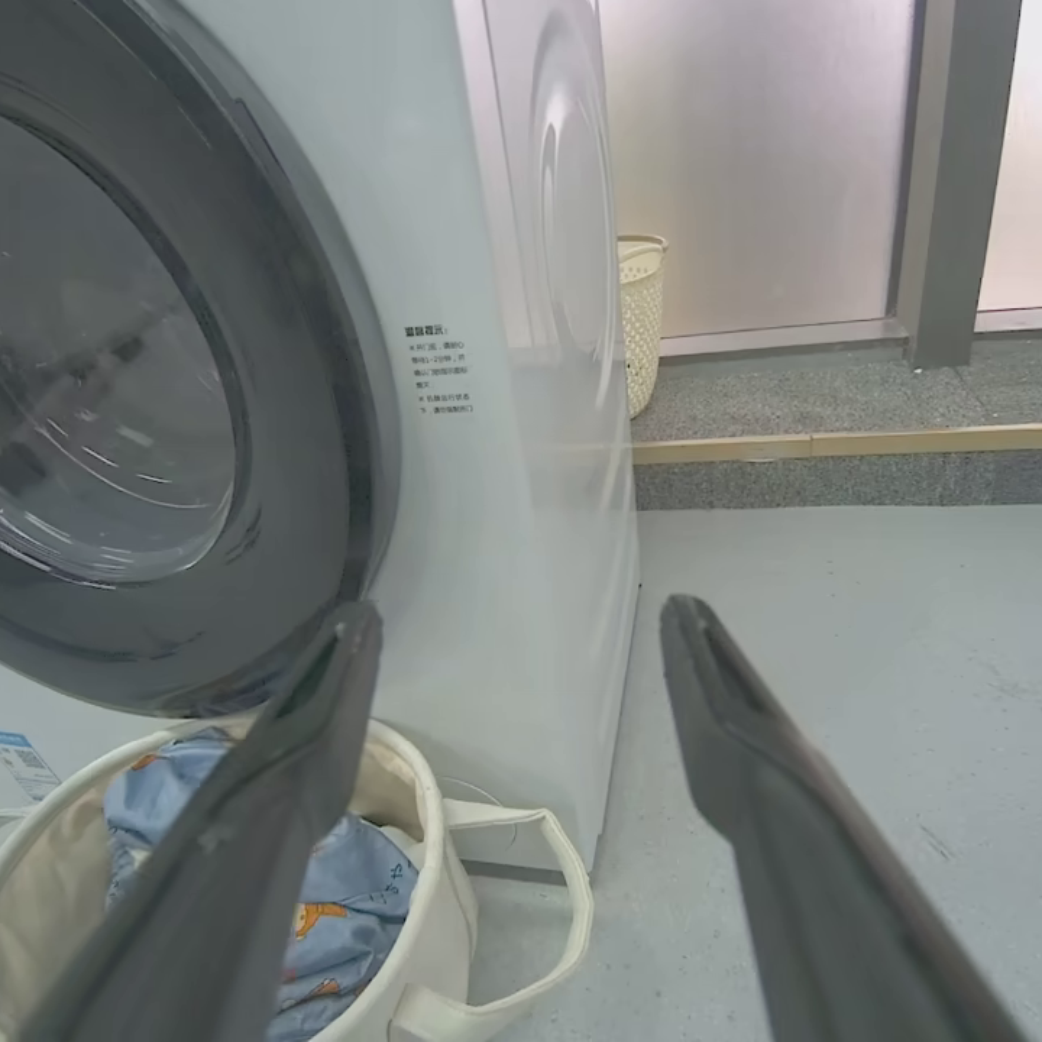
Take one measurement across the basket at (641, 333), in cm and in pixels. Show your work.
Physical size ≈ 26.0 cm
Edges: (641, 236), (641, 411)
Size in the image = 411 − 236 = 175 px
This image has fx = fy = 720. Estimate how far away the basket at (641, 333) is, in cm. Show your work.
Depth = focal length × physical size ÷ size in the image = 720 × 26.0 ÷ 175 = 107.0 cm
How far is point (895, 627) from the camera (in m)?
0.81
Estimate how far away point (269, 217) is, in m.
0.30
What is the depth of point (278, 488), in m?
0.40
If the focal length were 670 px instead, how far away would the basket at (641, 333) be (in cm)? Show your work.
Depth = focal length × physical size ÷ size in the image = 670 × 26.0 ÷ 175 = 99.5 cm
